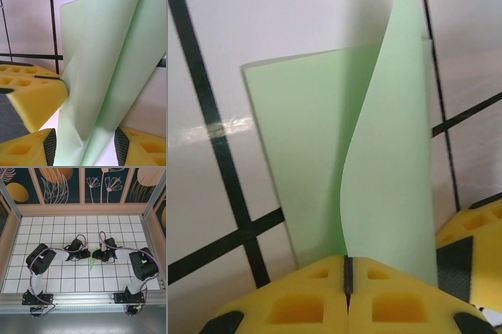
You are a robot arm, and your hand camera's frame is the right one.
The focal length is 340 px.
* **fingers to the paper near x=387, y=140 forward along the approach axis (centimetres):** 3
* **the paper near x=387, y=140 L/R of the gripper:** right
